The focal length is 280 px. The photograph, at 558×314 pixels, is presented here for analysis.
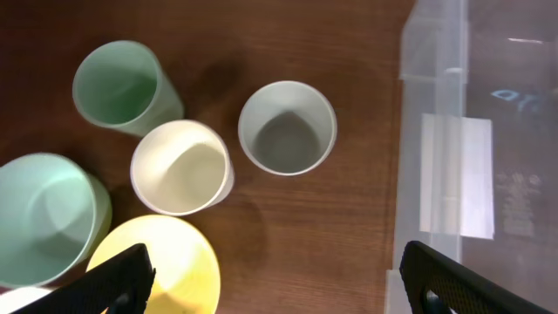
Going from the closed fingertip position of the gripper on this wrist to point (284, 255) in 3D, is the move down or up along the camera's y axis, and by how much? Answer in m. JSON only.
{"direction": "down", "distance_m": 0.065}

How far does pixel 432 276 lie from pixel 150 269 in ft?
0.290

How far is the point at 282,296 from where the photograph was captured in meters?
0.281

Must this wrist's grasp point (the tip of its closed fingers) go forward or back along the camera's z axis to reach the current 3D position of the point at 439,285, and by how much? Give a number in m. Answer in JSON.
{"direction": "back", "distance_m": 0.020}

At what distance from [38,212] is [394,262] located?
14.91 inches

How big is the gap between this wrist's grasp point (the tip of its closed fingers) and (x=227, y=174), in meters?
0.135

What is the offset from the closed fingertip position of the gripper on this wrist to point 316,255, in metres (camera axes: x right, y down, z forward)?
(0.038, 0.066, 0.192)

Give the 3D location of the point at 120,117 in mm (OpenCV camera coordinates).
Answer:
(-164, -42, 291)

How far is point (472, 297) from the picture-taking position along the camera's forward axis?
0.063m

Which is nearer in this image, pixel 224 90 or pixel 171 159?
pixel 171 159

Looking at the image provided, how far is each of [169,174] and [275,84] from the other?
5.45 inches

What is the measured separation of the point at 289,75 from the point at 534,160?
27.2 centimetres

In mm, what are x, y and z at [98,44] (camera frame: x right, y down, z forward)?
(-224, -140, 346)

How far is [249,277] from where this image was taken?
0.938 ft

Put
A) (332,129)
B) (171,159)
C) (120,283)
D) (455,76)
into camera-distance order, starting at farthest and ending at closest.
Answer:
(171,159), (332,129), (455,76), (120,283)

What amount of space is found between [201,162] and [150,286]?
0.218 m

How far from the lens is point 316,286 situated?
28.1 cm

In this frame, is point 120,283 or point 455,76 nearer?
point 120,283

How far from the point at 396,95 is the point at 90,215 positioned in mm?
360

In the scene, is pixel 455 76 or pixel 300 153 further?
pixel 300 153

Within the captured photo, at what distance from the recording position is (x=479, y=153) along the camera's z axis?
0.962ft

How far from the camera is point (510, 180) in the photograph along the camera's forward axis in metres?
0.287

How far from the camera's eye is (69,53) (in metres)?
0.345

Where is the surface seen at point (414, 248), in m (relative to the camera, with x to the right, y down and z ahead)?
(0.042, 0.028, 0.089)

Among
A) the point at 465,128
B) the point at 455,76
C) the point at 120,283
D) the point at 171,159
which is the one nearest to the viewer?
the point at 120,283

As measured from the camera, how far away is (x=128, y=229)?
260mm

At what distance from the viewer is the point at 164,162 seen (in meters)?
0.266
